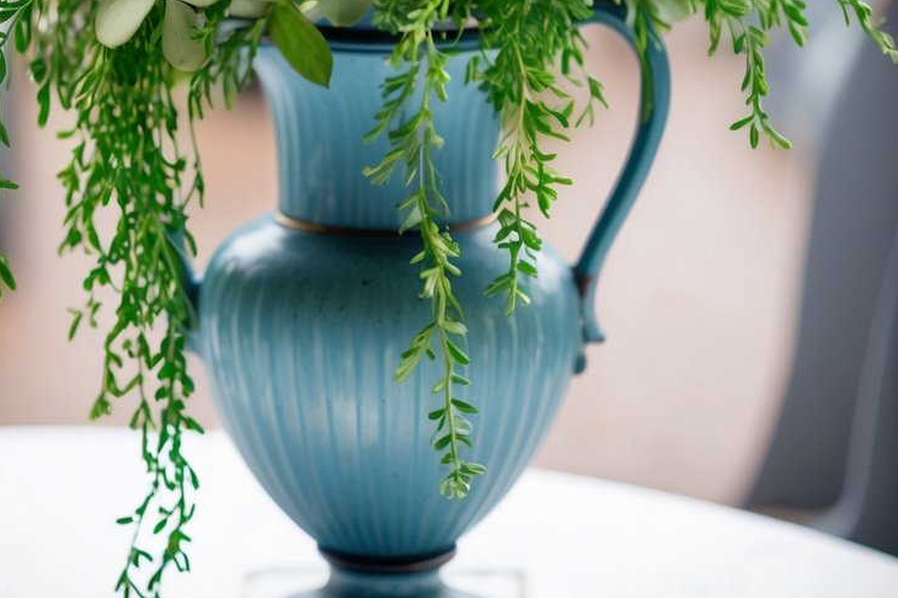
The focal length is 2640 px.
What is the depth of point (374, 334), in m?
1.024
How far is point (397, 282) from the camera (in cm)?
103.1
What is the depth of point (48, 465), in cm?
128.8
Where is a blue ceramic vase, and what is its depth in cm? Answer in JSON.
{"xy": [343, 362], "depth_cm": 102.5}
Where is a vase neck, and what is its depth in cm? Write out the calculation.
Location: (347, 153)
Opposite edges: (274, 126), (493, 161)
Apparent size = sqrt((493 - 274)**2 + (161 - 126)**2) = 222 px
True size ~ 8.9 cm
Depth = focal length * true size / apparent size = 2640 * 8.9 / 222 = 105.8 cm
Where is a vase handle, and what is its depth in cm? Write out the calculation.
Location: (629, 170)
Opposite edges: (578, 370), (650, 27)
Apparent size = sqrt((650 - 578)**2 + (370 - 27)**2) = 350 px
True size ~ 14.5 cm
Depth = focal length * true size / apparent size = 2640 * 14.5 / 350 = 109.4 cm
